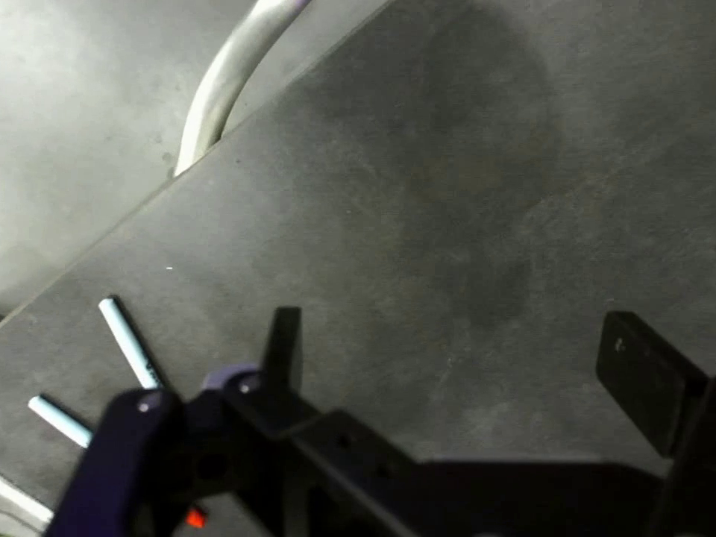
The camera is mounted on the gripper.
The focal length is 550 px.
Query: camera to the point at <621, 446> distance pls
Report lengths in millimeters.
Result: 359 mm, roughly.
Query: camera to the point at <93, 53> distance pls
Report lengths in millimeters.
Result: 1016 mm, roughly.
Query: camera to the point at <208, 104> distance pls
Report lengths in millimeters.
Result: 342 mm, roughly.
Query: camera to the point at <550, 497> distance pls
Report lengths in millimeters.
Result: 86 mm, roughly.
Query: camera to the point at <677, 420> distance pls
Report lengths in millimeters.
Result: 126 mm, roughly.
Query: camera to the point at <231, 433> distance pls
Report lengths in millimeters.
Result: 110 mm, roughly.
